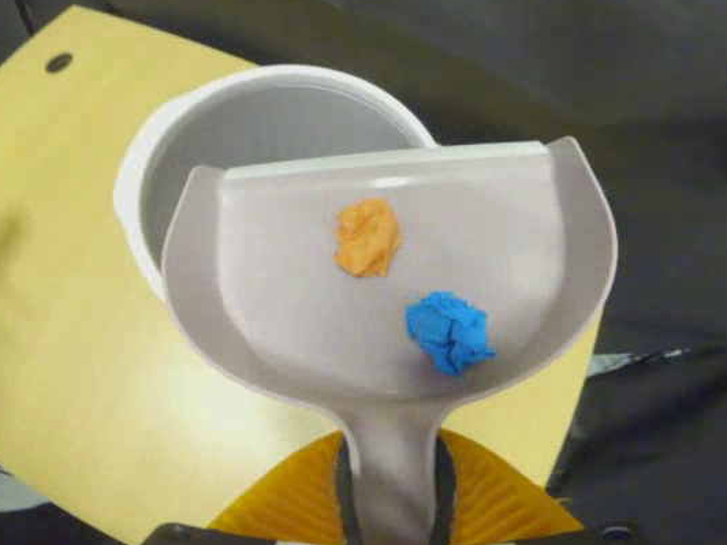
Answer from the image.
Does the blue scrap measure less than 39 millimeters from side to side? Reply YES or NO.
YES
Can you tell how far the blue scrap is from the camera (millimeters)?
170 millimeters
